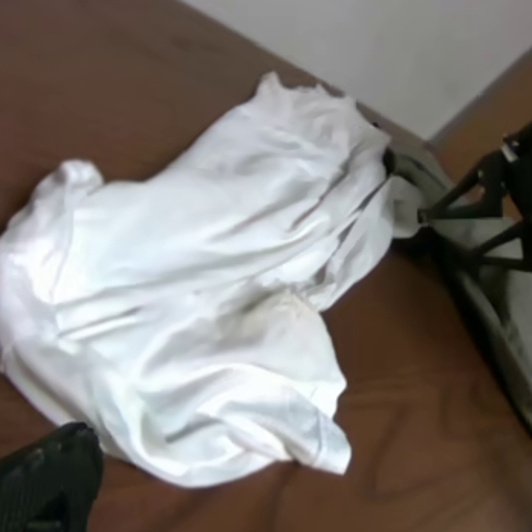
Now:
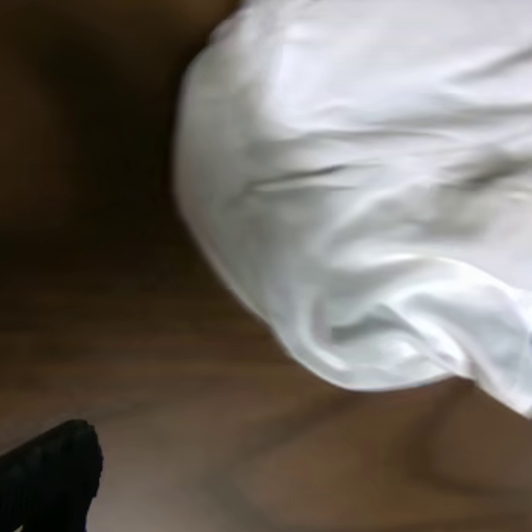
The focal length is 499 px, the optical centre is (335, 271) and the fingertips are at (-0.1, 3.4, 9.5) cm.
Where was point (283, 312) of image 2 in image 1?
[118, 425]
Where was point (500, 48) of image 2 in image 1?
[234, 214]
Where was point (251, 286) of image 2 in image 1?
[82, 408]
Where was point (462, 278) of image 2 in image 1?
[258, 381]
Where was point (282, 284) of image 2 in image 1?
[111, 403]
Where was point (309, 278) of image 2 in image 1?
[134, 398]
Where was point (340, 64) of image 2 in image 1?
[119, 237]
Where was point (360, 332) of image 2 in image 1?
[187, 436]
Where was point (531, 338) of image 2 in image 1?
[327, 417]
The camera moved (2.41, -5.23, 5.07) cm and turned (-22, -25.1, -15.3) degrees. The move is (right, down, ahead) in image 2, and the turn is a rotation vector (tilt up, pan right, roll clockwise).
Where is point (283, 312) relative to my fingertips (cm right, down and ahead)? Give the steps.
Same point in image 1: (118, 425)
Lens distortion: small
Corrected for the turn = (118, 425) rotated by (22, 25.1, 15.3) degrees = (347, 196)
Shift in y = 196 − 312 = -116 px
Pixels from centre = 196 − 271 = -75 px
Depth = (focal length × move down − pixels from centre × move ahead) / shift = (499 × (-5.23) − (-75) × 5.07) / (-116) = (-2609.77 − (-380.25)) / (-116) = -2229.52 / (-116) = 19.2 cm
Right of the camera = (x − centre x) × depth / focal length = (283 − 335) × 19.2 / 499 = -2.0 cm
Down from the camera = (y − centre y) × depth / focal length = (312 − 271) × 19.2 / 499 = 1.6 cm
Offset = (right, down, depth) − fingertips = (-2.0, 1.6, 19.2) − (-0.1, 3.4, 9.5) = (-1.9, -1.8, 9.7) cm
Between the fingers? no
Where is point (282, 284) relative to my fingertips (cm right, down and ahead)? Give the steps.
Same point in image 1: (111, 403)
Lens distortion: small
Corrected for the turn = (111, 403) rotated by (22, 25.1, 15.3) degrees = (345, 175)
Shift in y = 175 − 284 = -109 px
Pixels from centre = 175 − 271 = -96 px
Depth = (focal length × move down − pixels from centre × move ahead) / shift = (499 × (-5.23) − (-96) × 5.07) / (-109) = (-2609.77 − (-486.72)) / (-109) = -2123.05 / (-109) = 19.5 cm
Right of the camera = (x − centre x) × depth / focal length = (282 − 335) × 19.5 / 499 = -2.1 cm
Down from the camera = (y − centre y) × depth / focal length = (284 − 271) × 19.5 / 499 = 0.5 cm
Offset = (right, down, depth) − fingertips = (-2.1, 0.5, 19.5) − (-0.1, 3.4, 9.5) = (-2.0, -2.9, 10.0) cm
Between the fingers? no
